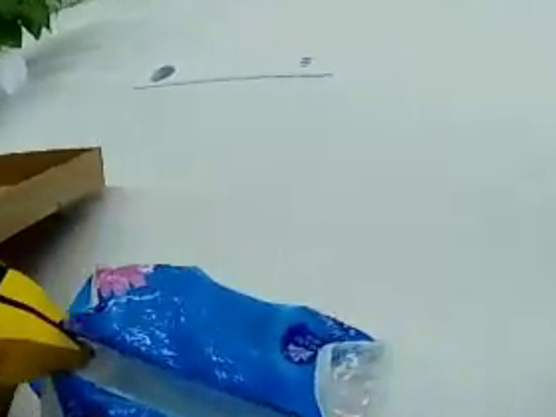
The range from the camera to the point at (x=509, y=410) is 7.8 inches.
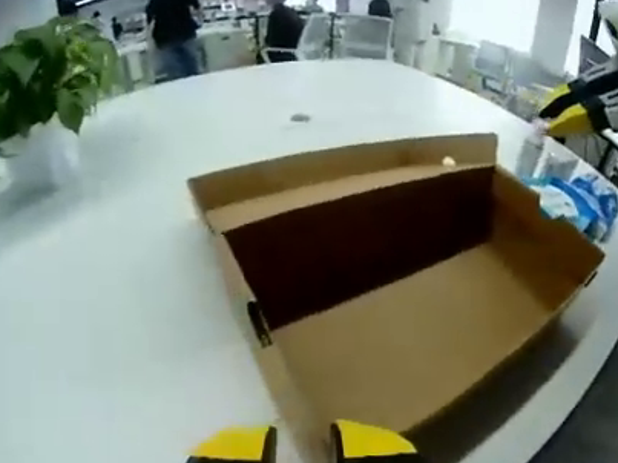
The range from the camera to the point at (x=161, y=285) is 11.1 inches.
